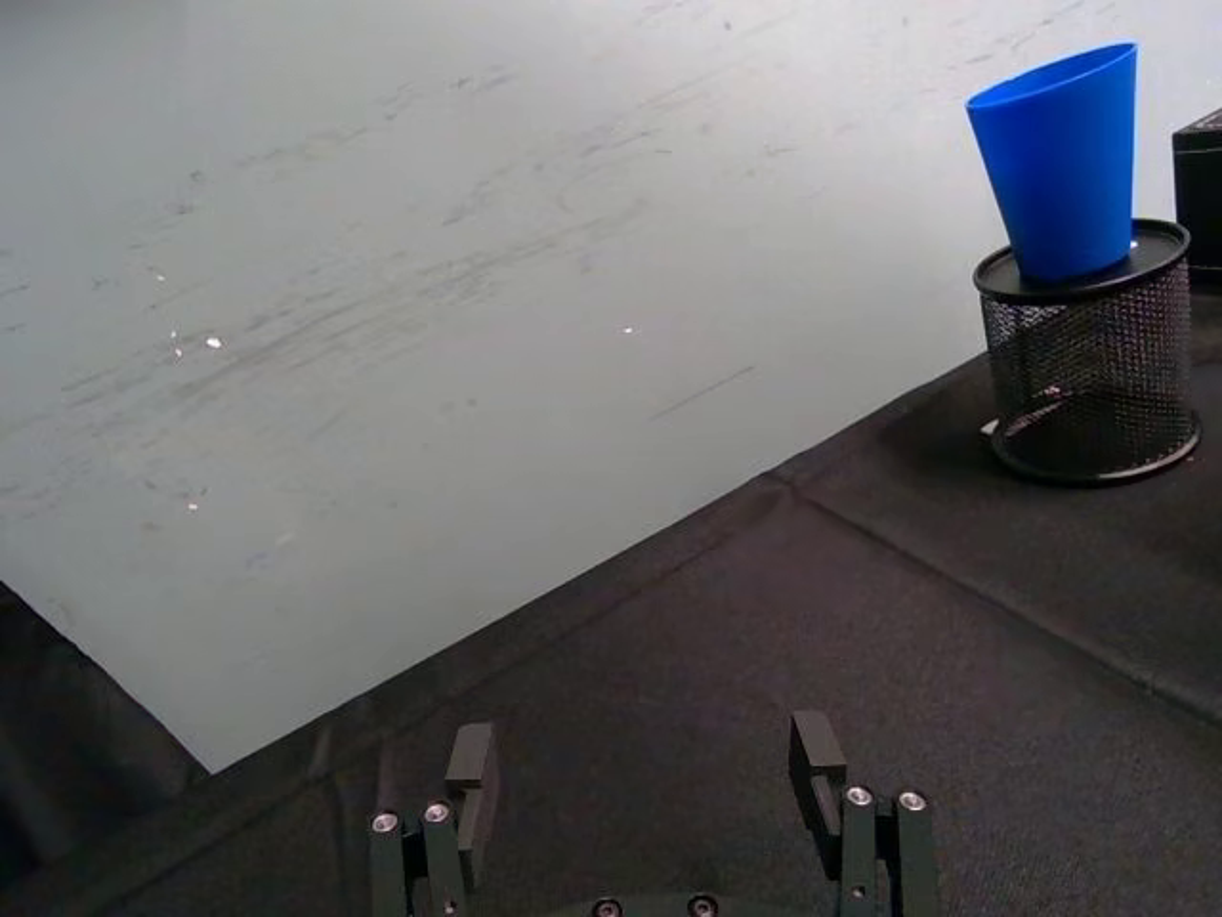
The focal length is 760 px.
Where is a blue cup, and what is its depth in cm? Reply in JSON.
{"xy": [1054, 125], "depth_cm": 29.5}
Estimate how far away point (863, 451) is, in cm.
44.8
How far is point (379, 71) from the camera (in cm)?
58.1
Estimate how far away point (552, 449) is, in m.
0.724
